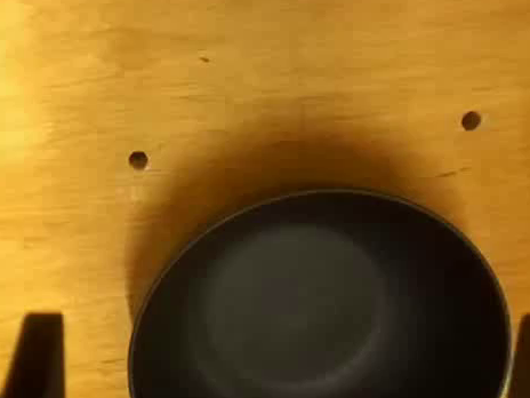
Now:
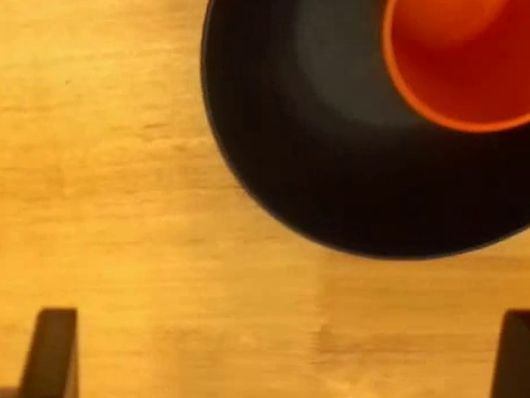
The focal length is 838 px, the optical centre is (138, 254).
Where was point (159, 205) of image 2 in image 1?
out of view
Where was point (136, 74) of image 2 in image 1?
[91, 320]
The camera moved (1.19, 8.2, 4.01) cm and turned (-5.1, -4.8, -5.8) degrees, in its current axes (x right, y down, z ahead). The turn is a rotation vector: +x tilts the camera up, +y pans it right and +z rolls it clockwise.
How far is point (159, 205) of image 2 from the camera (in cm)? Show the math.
In image 1: out of view, so can't triangulate
Depth ≈ 44.1 cm
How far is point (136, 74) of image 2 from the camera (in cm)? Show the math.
In image 1: (91, 320)
Lens distortion: small
With the camera's turn undone = (91, 320) rotated by (5.1, 4.8, 5.8) degrees = (159, 244)
Shift in y = 244 - 74 = 170 px
Pixels from centre = 244 - 254 = -10 px
Depth = (focal length * move down - pixels from centre * move ahead) / shift = (838 * 8.2 - (-10) * 4.01) / 170 = (6871.6 - (-40.1)) / 170 = 6911.7 / 170 = 40.7 cm
